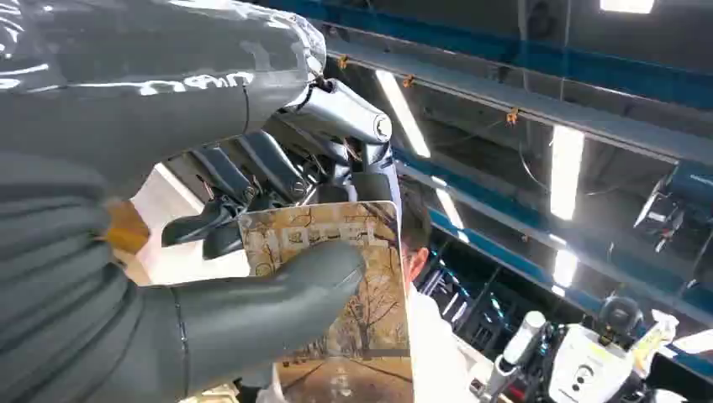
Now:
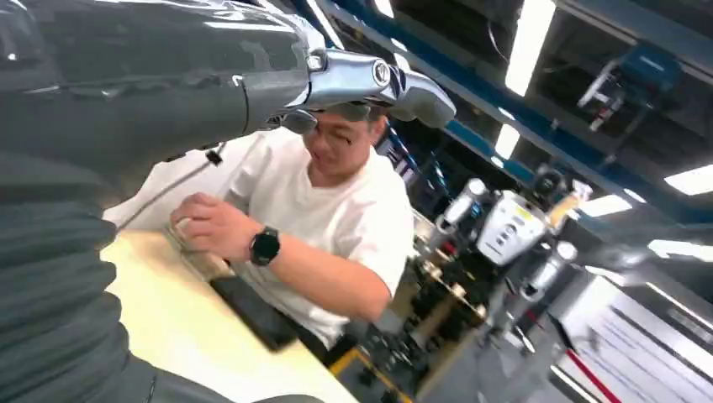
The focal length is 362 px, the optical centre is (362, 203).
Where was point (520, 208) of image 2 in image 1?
[594, 345]
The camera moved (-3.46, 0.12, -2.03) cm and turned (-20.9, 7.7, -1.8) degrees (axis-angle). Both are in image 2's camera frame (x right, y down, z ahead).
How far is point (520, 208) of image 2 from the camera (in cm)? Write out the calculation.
In image 1: (594, 345)
Lens distortion: small
Without the rotation = (594, 345) rotated by (20.9, -7.7, 1.8) degrees = (515, 207)
Disparity in x = 515 - 520 = -5 px, too small to triangulate
Depth ≈ 179.9 cm
